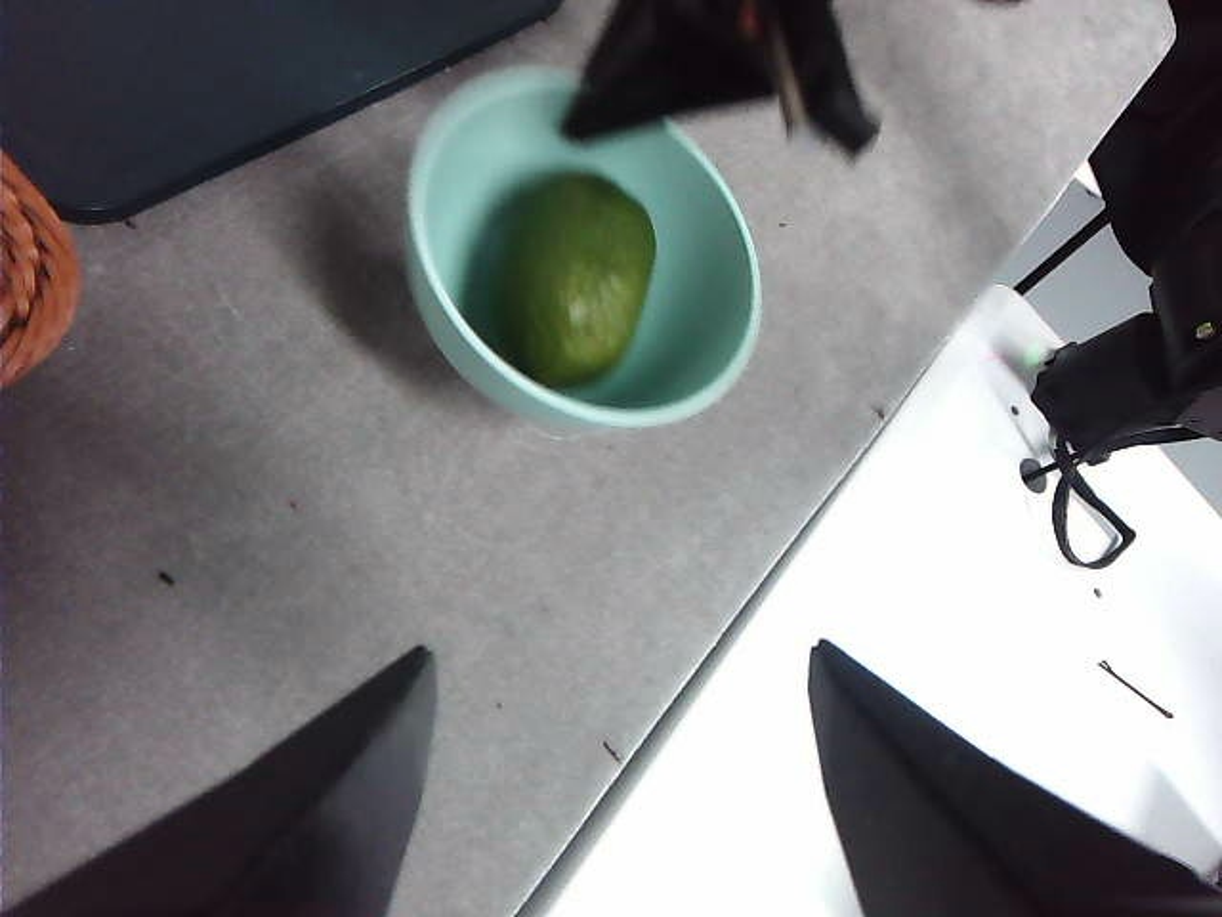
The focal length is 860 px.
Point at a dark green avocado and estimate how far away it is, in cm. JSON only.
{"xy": [579, 277], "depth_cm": 29.5}
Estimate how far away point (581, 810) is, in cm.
30.5
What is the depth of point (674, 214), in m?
0.335
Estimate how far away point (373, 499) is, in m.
0.304
